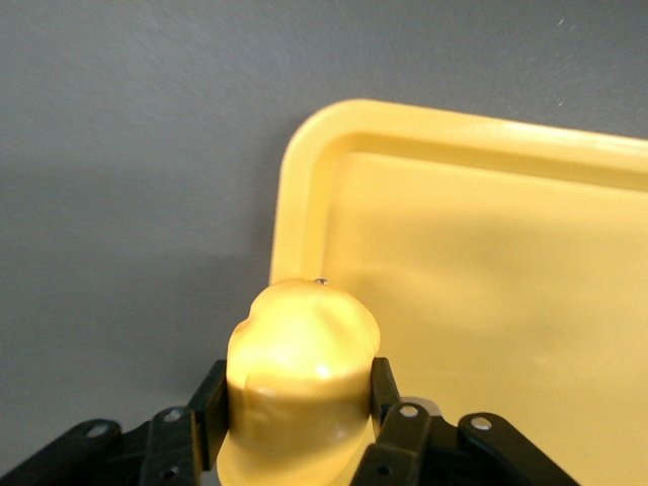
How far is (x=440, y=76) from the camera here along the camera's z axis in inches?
8.01

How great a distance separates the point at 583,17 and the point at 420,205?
0.402 feet

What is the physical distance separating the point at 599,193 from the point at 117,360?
302 mm

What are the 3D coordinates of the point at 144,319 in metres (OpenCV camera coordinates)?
(-0.111, 0.044, 0.237)

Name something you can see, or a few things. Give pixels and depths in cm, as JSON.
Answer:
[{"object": "yellow-tan potato", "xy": [301, 344], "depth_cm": 13.4}]

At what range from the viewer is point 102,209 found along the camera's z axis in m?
0.221

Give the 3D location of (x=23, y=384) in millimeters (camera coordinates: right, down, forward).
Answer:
(-194, 87, 249)

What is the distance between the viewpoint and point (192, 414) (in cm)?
11.8

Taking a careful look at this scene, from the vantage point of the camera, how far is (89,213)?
0.221m

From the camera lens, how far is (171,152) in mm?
213

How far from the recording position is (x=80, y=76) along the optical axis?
204mm

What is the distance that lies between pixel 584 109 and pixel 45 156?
0.964 feet

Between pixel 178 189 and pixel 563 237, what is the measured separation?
0.219m

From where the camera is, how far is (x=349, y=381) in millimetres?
137

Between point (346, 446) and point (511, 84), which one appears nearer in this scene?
point (346, 446)

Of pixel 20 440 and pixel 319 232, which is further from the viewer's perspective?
pixel 20 440

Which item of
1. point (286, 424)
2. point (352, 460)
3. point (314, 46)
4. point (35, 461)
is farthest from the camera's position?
point (314, 46)

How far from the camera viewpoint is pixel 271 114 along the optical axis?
0.683ft
